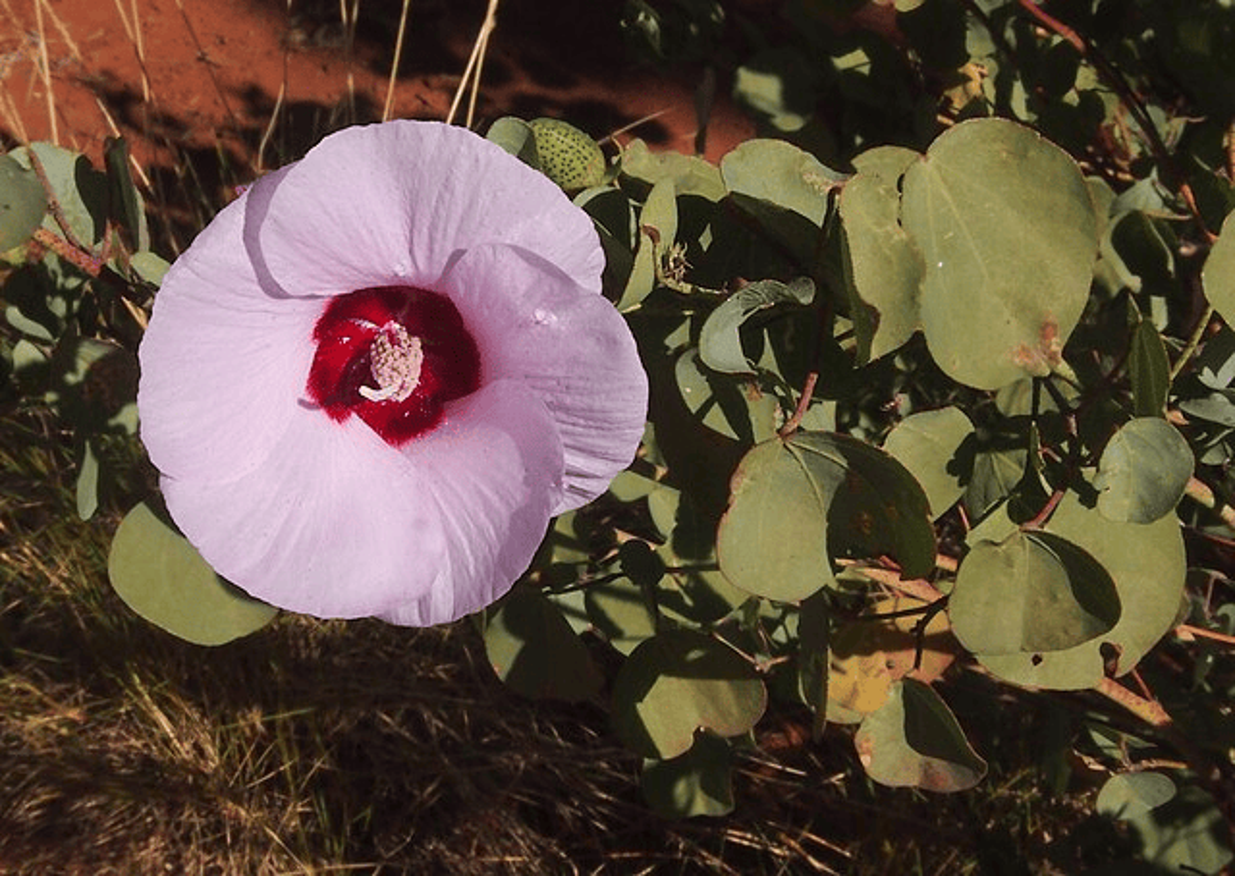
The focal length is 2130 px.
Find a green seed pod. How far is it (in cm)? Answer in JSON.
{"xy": [568, 155], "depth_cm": 34.1}
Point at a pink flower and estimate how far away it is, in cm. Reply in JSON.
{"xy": [388, 377], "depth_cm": 32.9}
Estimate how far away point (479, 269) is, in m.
0.302
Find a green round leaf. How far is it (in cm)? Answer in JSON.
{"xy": [1000, 249], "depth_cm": 31.8}
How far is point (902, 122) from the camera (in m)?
0.482
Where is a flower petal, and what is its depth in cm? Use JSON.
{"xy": [383, 512], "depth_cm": 32.3}
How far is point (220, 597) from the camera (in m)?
0.365
